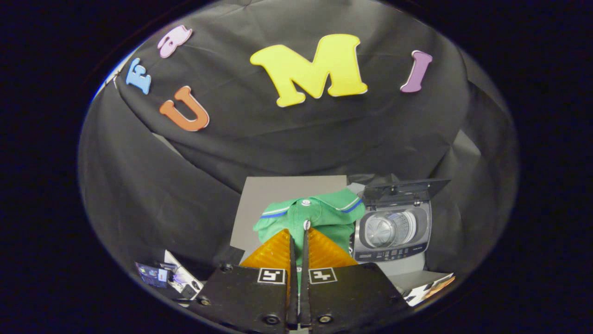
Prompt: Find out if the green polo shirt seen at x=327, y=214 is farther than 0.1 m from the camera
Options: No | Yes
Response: Yes

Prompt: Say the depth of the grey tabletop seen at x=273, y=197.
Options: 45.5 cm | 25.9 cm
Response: 45.5 cm

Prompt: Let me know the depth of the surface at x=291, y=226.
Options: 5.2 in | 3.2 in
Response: 5.2 in

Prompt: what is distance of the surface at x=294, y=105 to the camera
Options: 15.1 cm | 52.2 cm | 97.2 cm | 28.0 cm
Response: 52.2 cm

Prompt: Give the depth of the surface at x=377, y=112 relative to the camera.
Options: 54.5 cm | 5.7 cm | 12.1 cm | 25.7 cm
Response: 54.5 cm

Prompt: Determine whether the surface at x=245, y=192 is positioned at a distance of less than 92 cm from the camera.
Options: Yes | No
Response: Yes

